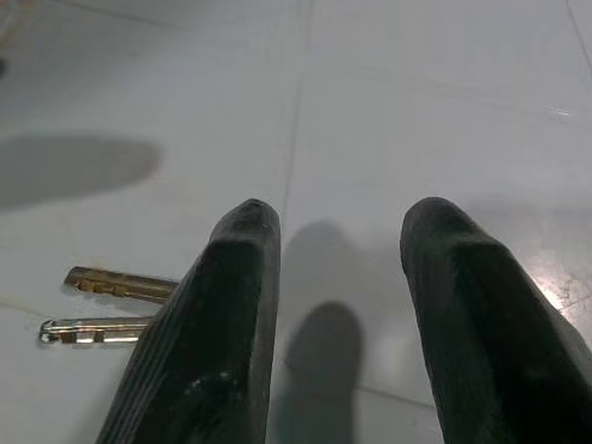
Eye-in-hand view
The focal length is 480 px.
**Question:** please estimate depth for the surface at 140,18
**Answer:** The range from the camera to the surface at 140,18 is 177 millimetres.

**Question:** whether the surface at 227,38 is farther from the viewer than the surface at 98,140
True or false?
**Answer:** true

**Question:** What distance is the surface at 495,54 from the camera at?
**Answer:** From where the picture was taken, the surface at 495,54 is about 172 millimetres away.

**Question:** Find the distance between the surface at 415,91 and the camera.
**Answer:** Seen from the camera, the surface at 415,91 lies at a depth of 161 millimetres.

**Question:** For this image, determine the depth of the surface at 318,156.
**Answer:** By my estimate, the surface at 318,156 is 147 millimetres from the camera.

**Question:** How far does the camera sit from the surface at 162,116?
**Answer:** In this image, the depth of the surface at 162,116 is roughly 153 millimetres.

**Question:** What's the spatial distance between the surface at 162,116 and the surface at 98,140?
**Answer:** In the real scene, the surface at 162,116 and the surface at 98,140 are separated by 20 millimetres, point to point.

